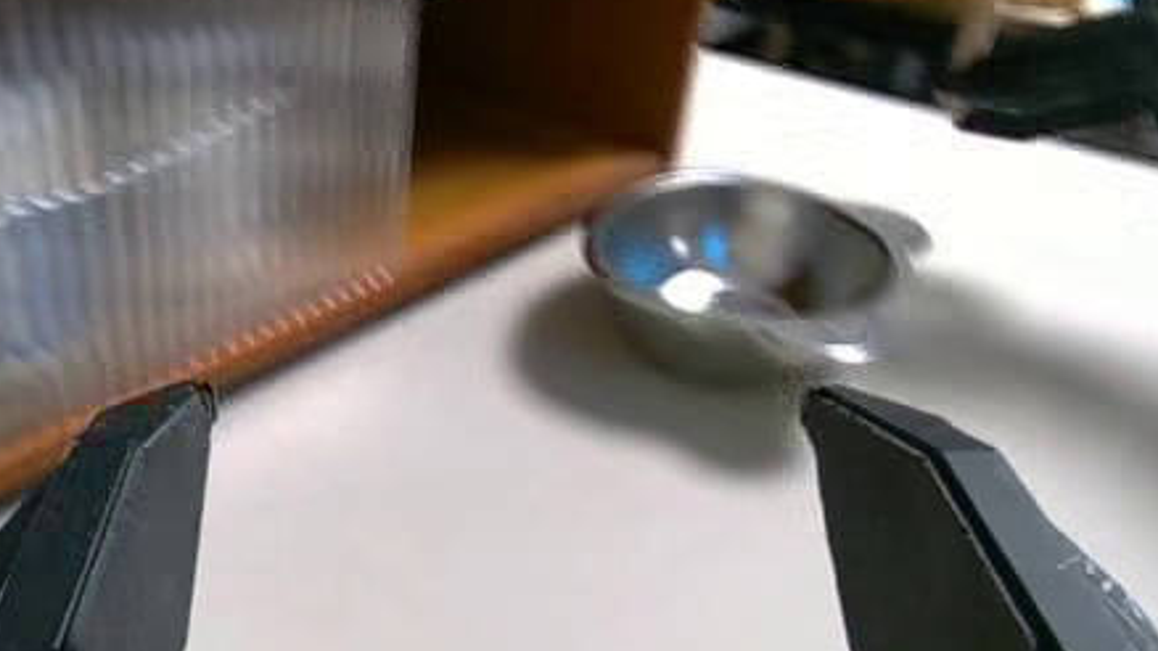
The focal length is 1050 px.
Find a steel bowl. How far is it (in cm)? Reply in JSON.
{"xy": [736, 276], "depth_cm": 44.7}
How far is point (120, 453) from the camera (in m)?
0.087
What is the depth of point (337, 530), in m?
0.294
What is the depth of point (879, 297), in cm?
37.5
